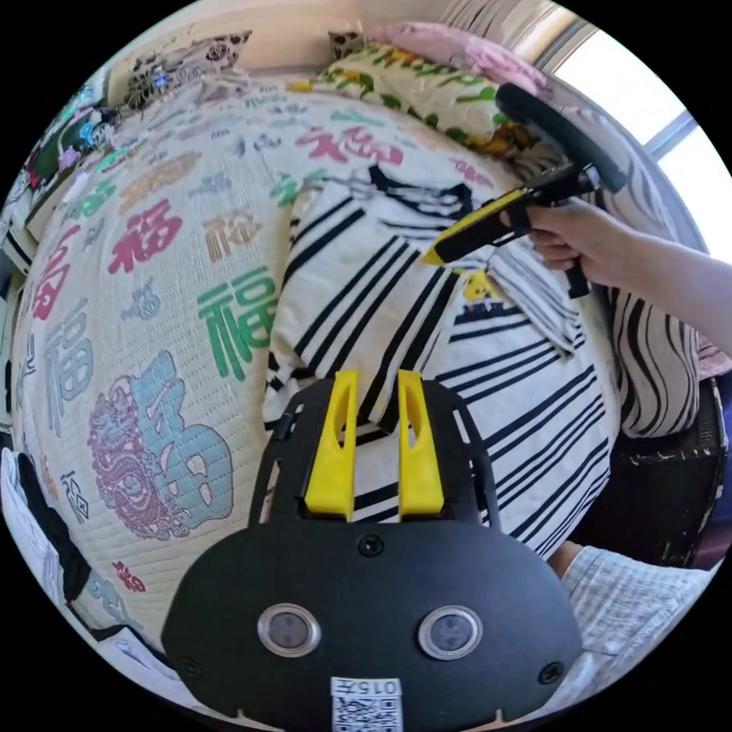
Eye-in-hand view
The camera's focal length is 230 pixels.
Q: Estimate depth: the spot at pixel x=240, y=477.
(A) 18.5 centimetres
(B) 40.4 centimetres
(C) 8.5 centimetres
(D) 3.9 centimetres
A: (A) 18.5 centimetres
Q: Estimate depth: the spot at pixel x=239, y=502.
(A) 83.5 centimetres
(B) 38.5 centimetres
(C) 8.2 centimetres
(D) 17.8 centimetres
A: (D) 17.8 centimetres
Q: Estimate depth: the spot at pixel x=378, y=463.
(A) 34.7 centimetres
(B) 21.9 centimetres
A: (B) 21.9 centimetres
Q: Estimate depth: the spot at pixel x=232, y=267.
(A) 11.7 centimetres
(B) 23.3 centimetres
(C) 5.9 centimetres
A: (B) 23.3 centimetres
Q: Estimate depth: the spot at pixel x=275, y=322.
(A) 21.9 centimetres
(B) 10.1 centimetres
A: (A) 21.9 centimetres
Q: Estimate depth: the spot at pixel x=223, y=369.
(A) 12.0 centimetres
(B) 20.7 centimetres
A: (B) 20.7 centimetres
